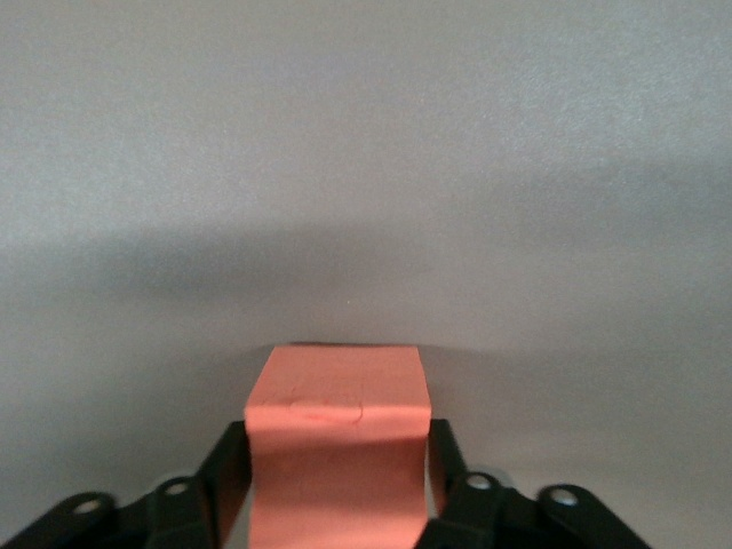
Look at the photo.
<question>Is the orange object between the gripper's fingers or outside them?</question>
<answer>Between</answer>
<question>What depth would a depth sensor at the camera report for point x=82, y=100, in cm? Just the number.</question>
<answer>17.6</answer>
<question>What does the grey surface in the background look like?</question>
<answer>It is plain and slightly grainy, with soft shadows across it.</answer>
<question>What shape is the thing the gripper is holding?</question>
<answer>A rectangular block</answer>
